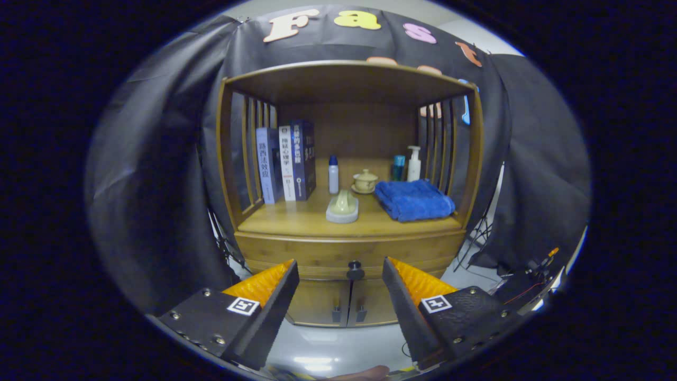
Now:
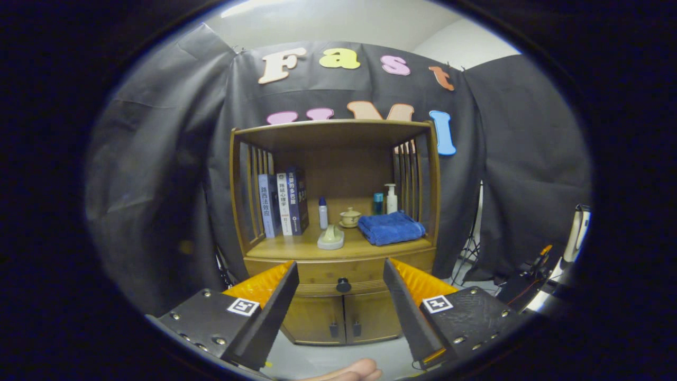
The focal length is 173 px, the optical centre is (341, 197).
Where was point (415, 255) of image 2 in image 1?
[442, 239]
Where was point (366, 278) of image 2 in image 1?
[382, 261]
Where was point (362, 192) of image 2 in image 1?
[380, 153]
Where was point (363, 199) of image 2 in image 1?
[380, 161]
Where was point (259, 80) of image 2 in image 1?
[264, 39]
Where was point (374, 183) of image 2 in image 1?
[395, 145]
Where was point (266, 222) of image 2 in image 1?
[264, 185]
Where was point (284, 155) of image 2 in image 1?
[289, 109]
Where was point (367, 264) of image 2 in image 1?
[385, 247]
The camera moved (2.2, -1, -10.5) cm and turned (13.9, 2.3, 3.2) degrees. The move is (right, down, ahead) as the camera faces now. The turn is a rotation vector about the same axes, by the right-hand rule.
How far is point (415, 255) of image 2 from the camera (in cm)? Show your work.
Match in image 1: (442, 239)
Lens distortion: too large to triangulate
Estimated depth ≈ 40.8 cm
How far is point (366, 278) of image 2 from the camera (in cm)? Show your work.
Match in image 1: (382, 261)
Lens distortion: too large to triangulate
Estimated depth ≈ 40.5 cm
